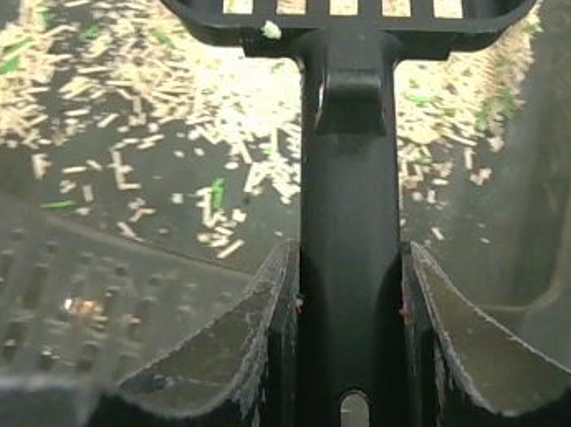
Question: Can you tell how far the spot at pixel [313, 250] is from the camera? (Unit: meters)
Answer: Approximately 0.137 m.

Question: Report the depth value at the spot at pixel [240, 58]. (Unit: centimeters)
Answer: I'd estimate 27.5 cm.

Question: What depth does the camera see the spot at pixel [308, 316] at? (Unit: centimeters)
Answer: About 13.2 cm from the camera.

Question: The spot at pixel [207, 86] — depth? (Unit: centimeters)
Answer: Looks like 27.2 cm.

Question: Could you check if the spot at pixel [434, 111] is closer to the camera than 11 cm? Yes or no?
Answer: No.

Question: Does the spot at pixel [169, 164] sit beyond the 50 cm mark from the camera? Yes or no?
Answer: No.

